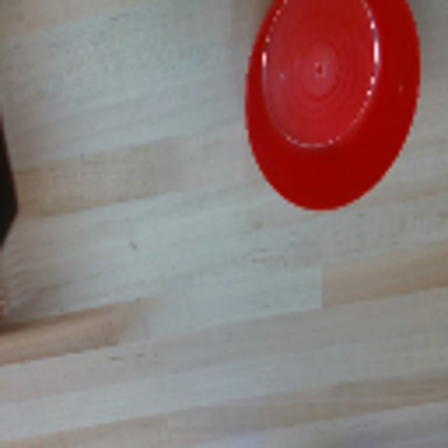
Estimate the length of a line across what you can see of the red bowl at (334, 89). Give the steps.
Physical size ≈ 12.2 cm
Edges: (246, 105), (414, 105)
Size in the image = 414 - 246 = 168 px
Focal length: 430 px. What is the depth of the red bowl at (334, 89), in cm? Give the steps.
Depth = focal length · physical size / size in the image = 430 · 12.2 / 168 = 31.2 cm
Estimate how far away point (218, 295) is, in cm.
39.7
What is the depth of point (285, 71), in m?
0.334
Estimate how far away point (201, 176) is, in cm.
35.6
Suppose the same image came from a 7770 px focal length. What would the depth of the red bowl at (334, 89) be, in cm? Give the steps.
Depth = focal length · physical size / size in the image = 7770 · 12.2 / 168 = 564.2 cm
